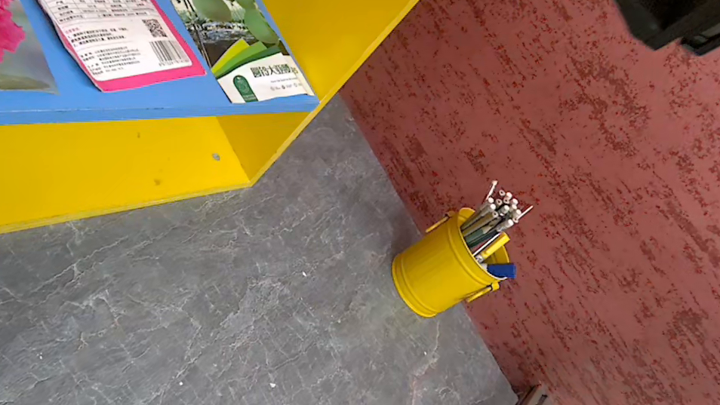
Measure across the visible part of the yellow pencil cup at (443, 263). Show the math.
Real size ~ 10.9 cm
Endpoints: (394, 284), (470, 252)
Apparent size = sqrt((470 - 394)**2 + (284 - 252)**2) = 82 px
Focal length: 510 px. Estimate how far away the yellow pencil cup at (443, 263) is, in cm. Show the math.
Distance from the camera = focal length * real size / apparent size = 510 * 10.9 / 82 = 67.8 cm
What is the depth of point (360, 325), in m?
0.601
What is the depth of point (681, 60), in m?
0.589
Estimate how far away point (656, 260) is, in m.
0.645
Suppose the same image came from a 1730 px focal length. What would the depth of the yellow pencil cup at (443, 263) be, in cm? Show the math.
Distance from the camera = focal length * real size / apparent size = 1730 * 10.9 / 82 = 230.0 cm
